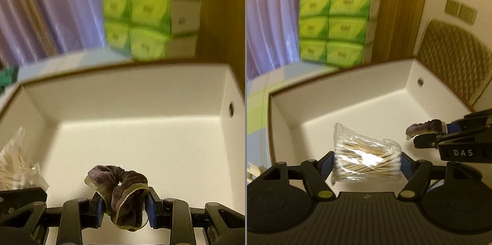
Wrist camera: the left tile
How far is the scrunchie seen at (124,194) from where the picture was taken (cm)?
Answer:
The camera is 11.3cm from the scrunchie seen at (124,194).
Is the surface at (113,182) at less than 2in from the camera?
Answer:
No.
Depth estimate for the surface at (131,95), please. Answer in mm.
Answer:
It's 306mm away.
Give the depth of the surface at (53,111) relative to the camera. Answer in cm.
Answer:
It's roughly 35.9cm from the lens.
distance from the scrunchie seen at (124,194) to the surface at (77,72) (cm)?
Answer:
Close to 22.4cm.
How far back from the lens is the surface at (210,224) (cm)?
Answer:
It's roughly 7.2cm from the lens.
